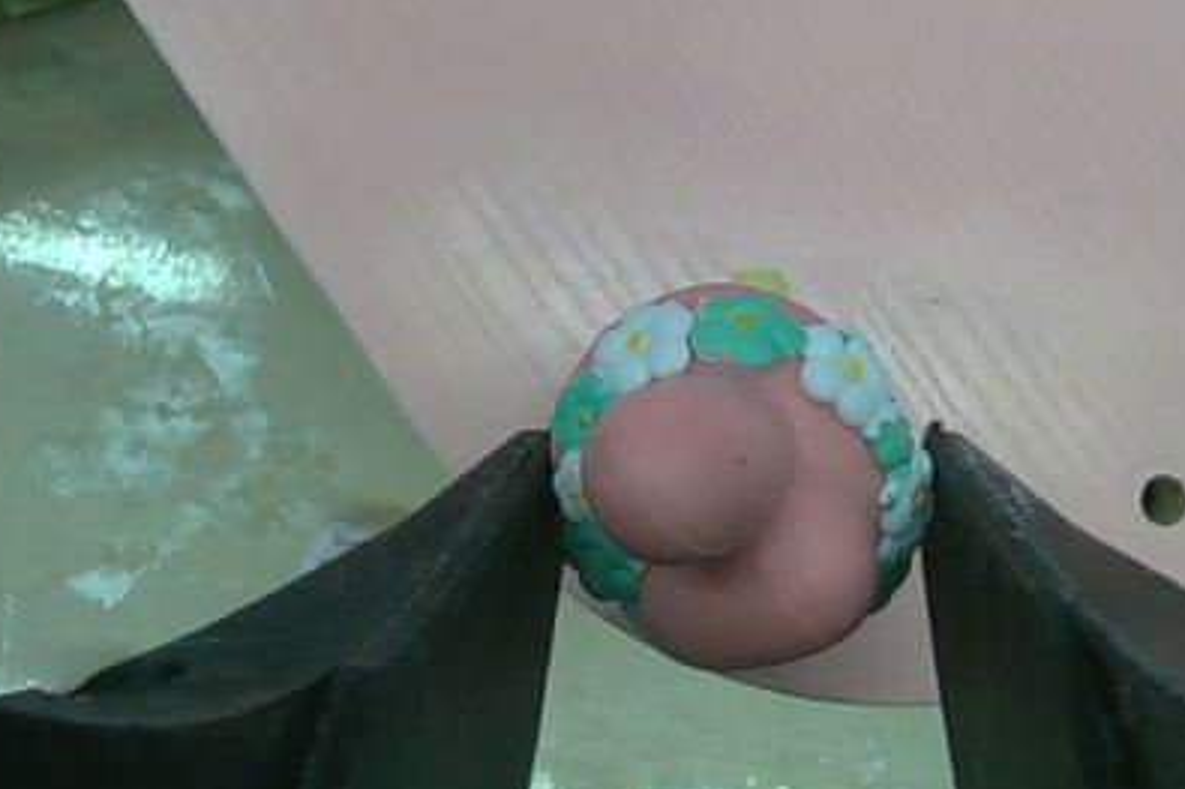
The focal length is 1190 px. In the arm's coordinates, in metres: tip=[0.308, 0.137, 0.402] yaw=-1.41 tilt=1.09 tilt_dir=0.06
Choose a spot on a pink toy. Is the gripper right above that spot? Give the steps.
Pink toy: at (727, 502)
Spot straight below the gripper: (735, 442)
Offset right in the picture ≈ -0.005 m
Offset up in the picture ≈ -0.008 m
Picture right, in the arm's axes = (cos(yaw), sin(yaw)) = (cos(-1.41), sin(-1.41)) = (0.160, -0.987)
Picture up, in the arm's axes = (-sin(yaw), cos(yaw)) = (0.987, 0.160)
Move = offset right * picture right + offset up * picture up = -0.005 * (0.160, -0.987) + (-0.008) * (0.987, 0.160) = (-0.009, 0.004) m
New position = tip + move = (0.308, 0.137) + (-0.009, 0.004) = (0.299, 0.141) m
Length of the move = sqrt((-0.009)^2 + 0.004^2) = 0.010 m
Lined up (within 0.02 m)? 0.010 < 0.02, so yes
